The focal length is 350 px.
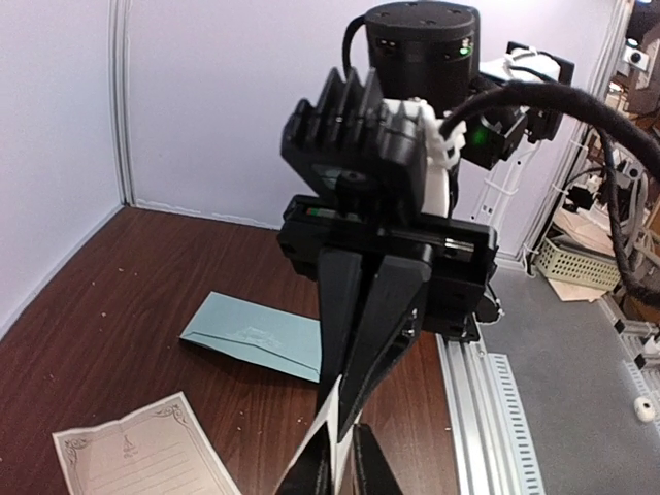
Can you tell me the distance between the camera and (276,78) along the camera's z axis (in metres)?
0.61

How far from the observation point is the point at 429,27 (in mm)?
130

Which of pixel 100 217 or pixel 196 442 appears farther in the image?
pixel 100 217

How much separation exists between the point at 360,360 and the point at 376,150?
0.08m

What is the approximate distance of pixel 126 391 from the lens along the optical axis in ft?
1.22

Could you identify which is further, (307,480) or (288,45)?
(288,45)

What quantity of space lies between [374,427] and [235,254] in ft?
1.34

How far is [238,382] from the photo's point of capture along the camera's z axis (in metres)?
0.43

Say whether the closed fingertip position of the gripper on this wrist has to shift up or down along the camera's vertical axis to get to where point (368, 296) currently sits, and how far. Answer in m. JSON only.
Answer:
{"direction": "up", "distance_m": 0.037}

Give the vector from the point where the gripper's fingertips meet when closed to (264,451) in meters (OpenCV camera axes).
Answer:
(-0.088, 0.172, 0.264)

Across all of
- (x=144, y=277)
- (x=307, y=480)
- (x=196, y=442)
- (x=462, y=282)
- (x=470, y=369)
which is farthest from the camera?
(x=144, y=277)

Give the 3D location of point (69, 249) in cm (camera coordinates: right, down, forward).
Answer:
(-55.3, -1.8, 56.5)

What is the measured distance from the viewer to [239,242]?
2.225 ft

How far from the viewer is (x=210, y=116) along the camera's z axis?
0.66 metres

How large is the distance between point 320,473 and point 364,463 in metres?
0.01

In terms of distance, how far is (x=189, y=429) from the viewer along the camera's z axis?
0.35 metres

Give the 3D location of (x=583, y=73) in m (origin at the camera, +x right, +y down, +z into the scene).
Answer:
(0.511, -0.386, 0.535)

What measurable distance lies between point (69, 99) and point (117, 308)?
1.352ft

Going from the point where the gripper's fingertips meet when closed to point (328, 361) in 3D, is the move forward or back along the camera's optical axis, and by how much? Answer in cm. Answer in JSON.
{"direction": "forward", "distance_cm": 3.9}

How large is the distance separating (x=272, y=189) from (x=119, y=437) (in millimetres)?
572

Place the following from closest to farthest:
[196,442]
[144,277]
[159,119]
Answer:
[196,442] < [144,277] < [159,119]

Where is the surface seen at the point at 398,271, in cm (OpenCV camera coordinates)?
(2.3, 0.5, 13.5)

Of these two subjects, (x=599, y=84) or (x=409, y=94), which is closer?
(x=409, y=94)

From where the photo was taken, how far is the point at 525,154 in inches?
16.60

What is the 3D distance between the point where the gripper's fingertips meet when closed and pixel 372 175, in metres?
0.08

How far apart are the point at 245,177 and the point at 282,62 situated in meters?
0.26

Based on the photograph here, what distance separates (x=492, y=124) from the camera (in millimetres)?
210
